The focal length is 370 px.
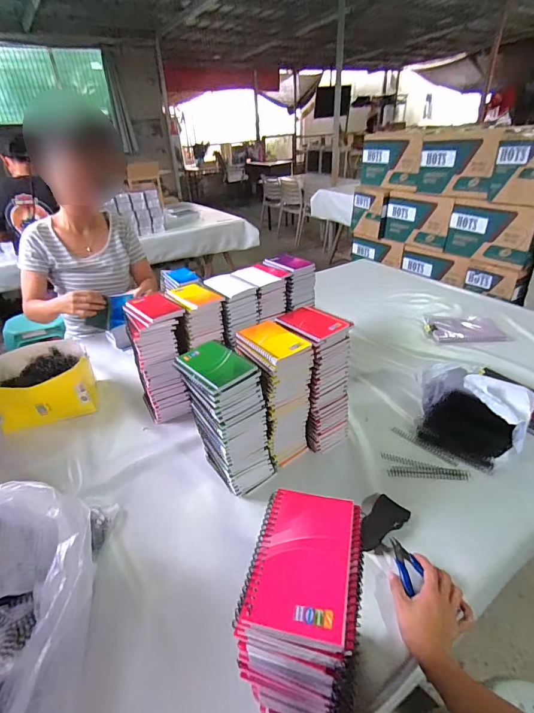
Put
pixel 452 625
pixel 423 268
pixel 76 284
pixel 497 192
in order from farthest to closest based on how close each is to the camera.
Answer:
pixel 423 268, pixel 497 192, pixel 76 284, pixel 452 625

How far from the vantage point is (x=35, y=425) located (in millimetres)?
858

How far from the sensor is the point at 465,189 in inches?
68.30

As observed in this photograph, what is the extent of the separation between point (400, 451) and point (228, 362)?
426 mm

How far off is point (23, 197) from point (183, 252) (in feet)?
3.11

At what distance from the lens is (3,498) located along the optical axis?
1.622ft

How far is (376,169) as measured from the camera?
2.08 m

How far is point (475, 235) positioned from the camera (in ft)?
5.82

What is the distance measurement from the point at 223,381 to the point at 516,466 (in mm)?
605

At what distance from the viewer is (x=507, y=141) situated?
1.51 meters

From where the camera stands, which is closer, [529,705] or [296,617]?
[296,617]

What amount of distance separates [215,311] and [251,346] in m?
0.22

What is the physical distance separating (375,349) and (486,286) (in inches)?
40.66

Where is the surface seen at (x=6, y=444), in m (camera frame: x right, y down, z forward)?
(-0.588, 0.200, 0.828)

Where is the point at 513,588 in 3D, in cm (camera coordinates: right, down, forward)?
(81.5, 76.8, 121.1)

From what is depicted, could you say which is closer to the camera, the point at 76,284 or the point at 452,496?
the point at 452,496

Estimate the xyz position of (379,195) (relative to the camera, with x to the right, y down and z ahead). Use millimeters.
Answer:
(651, -931, 2112)

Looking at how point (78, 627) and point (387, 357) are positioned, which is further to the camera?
point (387, 357)

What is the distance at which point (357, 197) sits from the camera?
7.320 feet

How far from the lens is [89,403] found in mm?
909

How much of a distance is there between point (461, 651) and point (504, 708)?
988 millimetres

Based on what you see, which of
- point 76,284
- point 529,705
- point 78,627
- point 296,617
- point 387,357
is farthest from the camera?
point 76,284

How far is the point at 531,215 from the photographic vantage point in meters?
1.54
